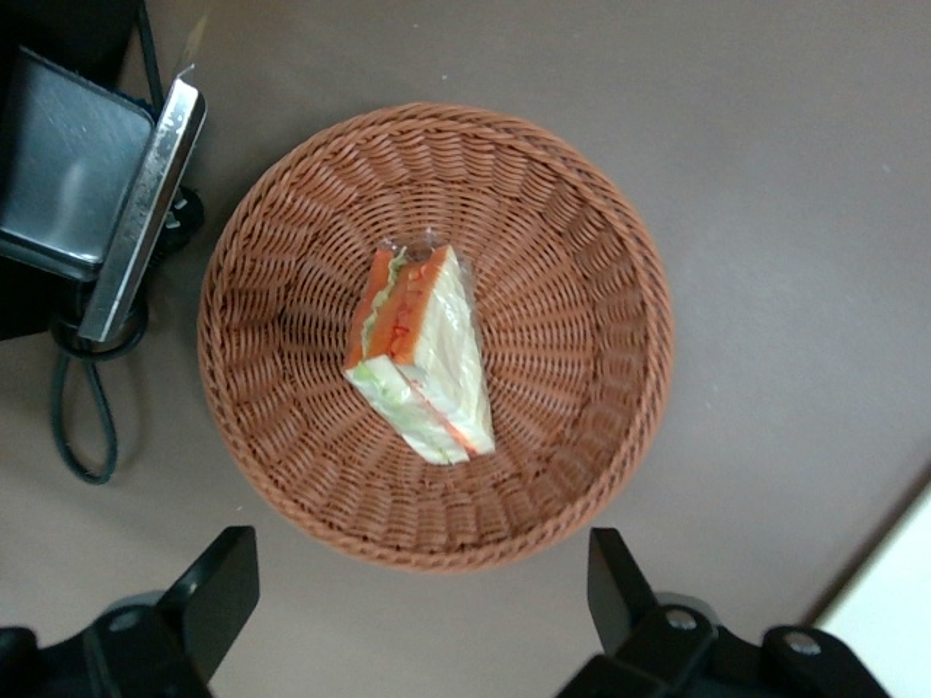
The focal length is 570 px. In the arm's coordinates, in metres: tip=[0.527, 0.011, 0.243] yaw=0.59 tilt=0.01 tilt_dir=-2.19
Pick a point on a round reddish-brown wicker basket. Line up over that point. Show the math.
Round reddish-brown wicker basket: at (570, 284)
Where the gripper would land: (448, 408)
Offset right in the image ≈ 0.079 m
Offset up in the image ≈ 0.063 m
Image right, in the arm's axes = (cos(yaw), sin(yaw)) = (cos(0.59), sin(0.59)) = (0.831, 0.556)
Image up, in the arm's axes = (-sin(yaw), cos(yaw)) = (-0.556, 0.831)
Move = offset right × image right + offset up × image up = 0.079 × (0.831, 0.556) + 0.063 × (-0.556, 0.831) = (0.031, 0.096) m
Target = tip + move = (0.527, 0.011) + (0.031, 0.096) = (0.558, 0.107) m
Distance to move = √(0.031² + 0.096²) = 0.101 m
Lined up to begin with (within 0.02 m)? 0.101 ≥ 0.02, so no
